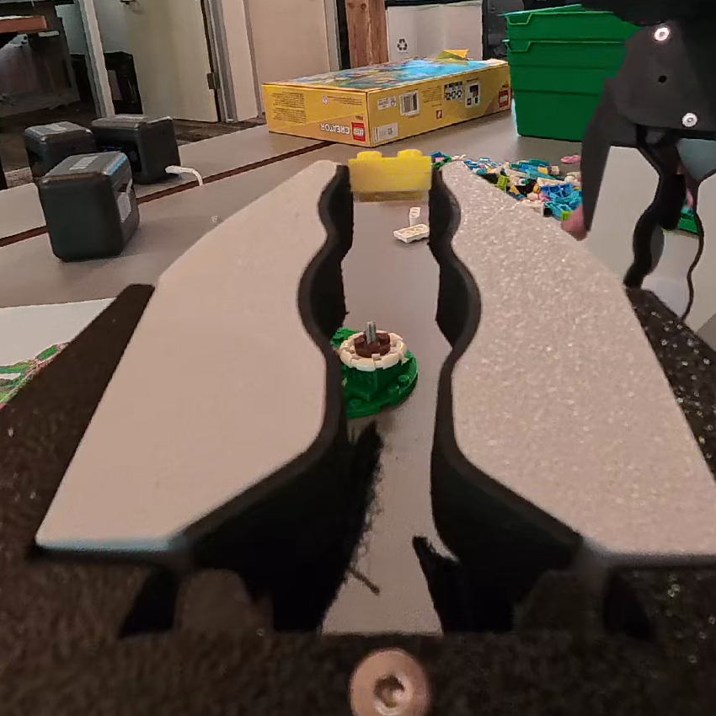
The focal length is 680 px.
What is the Euclidean distance between the yellow brick @ (390,173) and the point at (61,356) in cm? No need to be exact. roughly 7 cm
Which one is closer up, the yellow brick @ (390,173) or the point at (436,36)? the yellow brick @ (390,173)
How far is the point at (436,36) to the point at (665,421) in cm? No need to be exact. roughly 499 cm
depth of the point at (515,563)
Answer in cm. No need to be exact. roughly 7 cm
In this picture, how far from the camera is the point at (618,490) in cm? No need to be exact. roughly 7 cm
Of the point at (401,303) and the point at (61,356), which has the smaller depth? the point at (61,356)
farther from camera: the point at (665,421) or the point at (370,221)? the point at (370,221)
